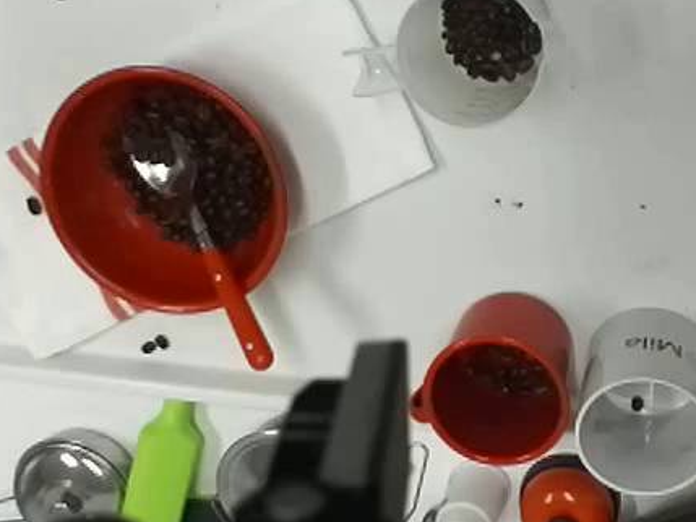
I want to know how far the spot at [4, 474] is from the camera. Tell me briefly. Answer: Estimated at 0.969 m.
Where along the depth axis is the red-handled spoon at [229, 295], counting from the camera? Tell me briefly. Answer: Maybe 0.775 m.
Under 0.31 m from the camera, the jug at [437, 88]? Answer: No
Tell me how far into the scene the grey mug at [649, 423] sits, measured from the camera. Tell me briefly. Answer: 0.762 m.
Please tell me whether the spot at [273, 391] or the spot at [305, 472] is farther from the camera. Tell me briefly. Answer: Looks like the spot at [273, 391].
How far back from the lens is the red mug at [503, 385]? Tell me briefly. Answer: 0.786 m or so.
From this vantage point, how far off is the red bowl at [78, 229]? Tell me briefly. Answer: Estimated at 0.800 m.
